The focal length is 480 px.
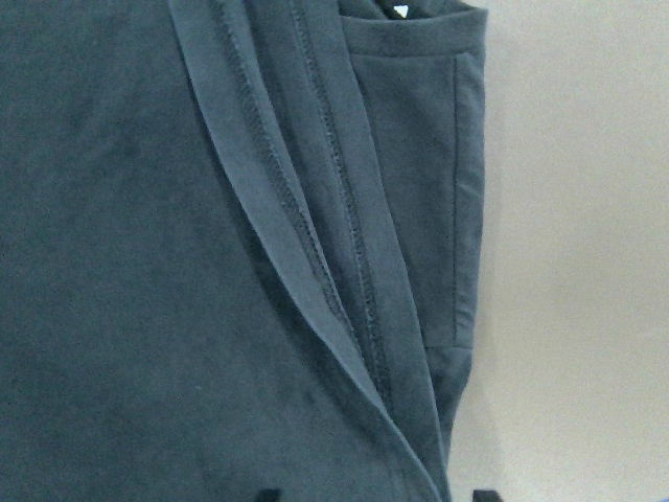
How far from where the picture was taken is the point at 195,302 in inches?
7.46

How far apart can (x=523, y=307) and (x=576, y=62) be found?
0.12 meters

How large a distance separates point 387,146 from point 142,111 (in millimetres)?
104

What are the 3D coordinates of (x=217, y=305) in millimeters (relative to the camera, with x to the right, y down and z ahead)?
(-46, 22, 191)

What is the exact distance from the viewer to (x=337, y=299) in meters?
0.20

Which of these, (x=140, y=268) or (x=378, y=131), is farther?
(x=378, y=131)

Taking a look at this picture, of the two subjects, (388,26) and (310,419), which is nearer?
(310,419)

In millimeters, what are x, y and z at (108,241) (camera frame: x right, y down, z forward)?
(-89, -3, 190)

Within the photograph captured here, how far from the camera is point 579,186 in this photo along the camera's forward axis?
8.79 inches

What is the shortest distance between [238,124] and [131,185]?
0.164 ft

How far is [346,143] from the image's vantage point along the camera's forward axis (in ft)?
0.68

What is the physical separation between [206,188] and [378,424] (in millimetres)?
116

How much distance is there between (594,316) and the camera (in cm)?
22.0

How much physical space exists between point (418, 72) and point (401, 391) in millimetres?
135

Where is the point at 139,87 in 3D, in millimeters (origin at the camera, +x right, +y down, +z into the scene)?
(-82, -68, 202)

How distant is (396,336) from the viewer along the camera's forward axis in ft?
0.66

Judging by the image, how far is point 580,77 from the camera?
22.6cm

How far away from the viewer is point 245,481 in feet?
0.59

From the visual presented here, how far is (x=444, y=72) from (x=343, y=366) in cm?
13.2

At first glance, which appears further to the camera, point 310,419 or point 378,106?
point 378,106

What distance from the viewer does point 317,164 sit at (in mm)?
204
